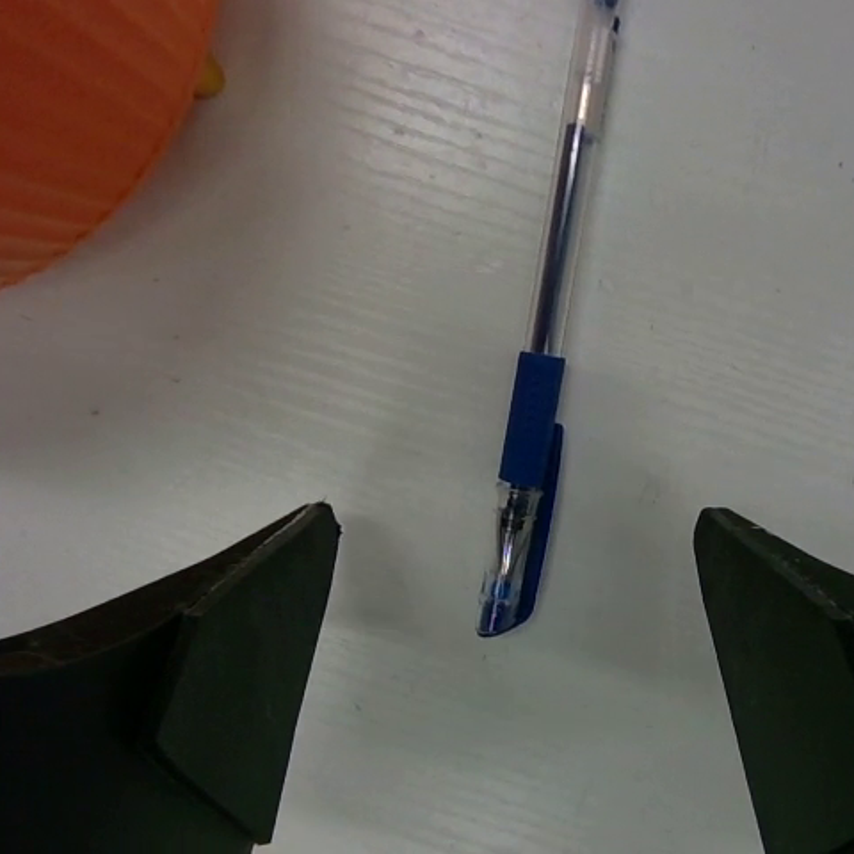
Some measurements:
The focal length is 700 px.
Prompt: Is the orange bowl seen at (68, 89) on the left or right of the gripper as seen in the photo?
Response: left

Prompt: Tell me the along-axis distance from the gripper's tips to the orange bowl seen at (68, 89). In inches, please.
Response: 0.7 inches

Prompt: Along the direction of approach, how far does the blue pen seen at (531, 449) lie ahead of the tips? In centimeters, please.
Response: 1.6 centimeters

